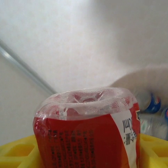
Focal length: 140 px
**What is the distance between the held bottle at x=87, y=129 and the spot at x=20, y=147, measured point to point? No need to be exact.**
0.04 meters

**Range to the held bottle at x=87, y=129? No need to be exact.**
0.06 meters

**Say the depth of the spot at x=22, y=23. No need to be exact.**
0.58 meters

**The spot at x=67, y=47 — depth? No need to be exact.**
0.60 meters

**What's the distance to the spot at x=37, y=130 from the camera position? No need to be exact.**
0.06 meters

